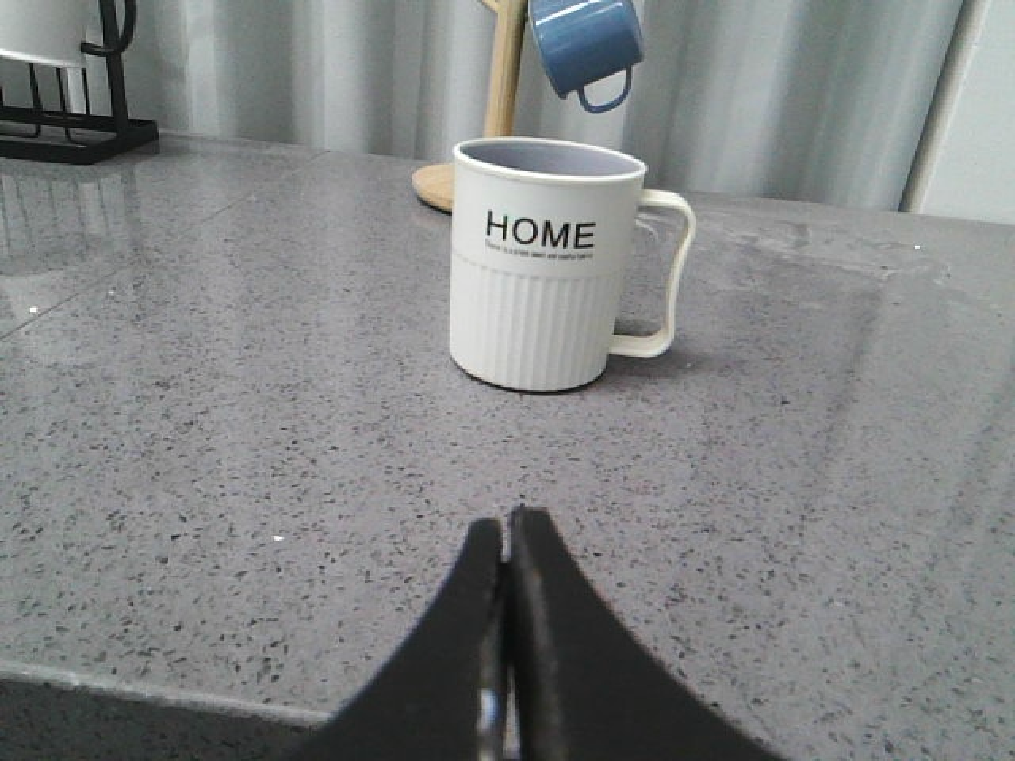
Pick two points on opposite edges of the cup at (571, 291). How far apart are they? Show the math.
True span ≈ 11.7 cm
Endpoints: (570, 389), (574, 144)
Span in the image = sqrt((574 - 570)^2 + (389 - 144)^2) = 245 px
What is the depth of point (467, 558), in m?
0.097
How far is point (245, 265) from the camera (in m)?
0.451
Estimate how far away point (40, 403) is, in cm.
29.8
